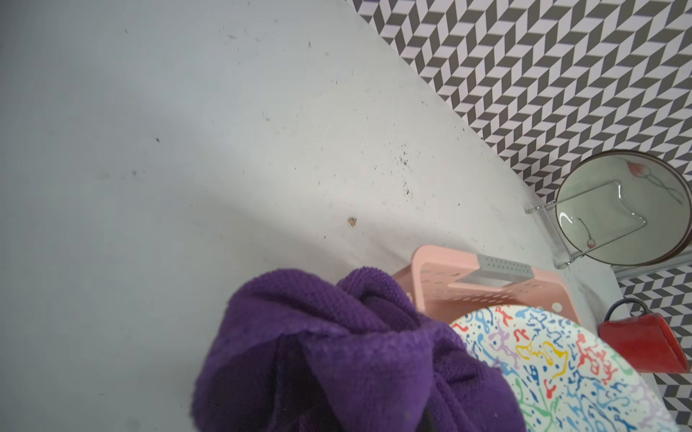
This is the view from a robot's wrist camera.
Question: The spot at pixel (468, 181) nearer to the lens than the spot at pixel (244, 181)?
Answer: nope

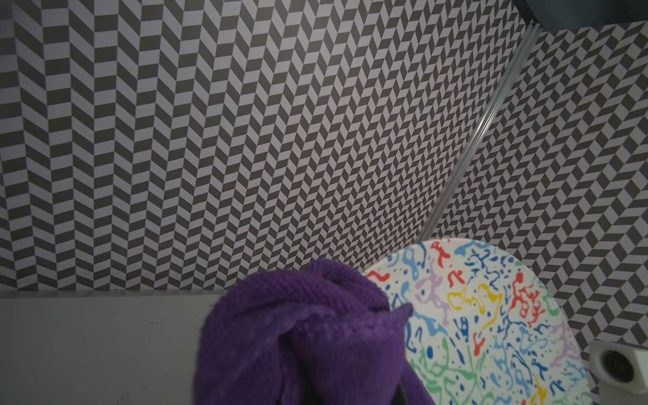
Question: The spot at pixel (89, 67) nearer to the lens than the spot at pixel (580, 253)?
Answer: yep

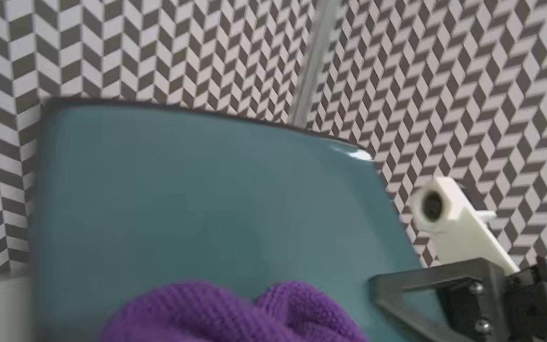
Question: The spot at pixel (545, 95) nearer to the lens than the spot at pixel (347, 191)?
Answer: nope

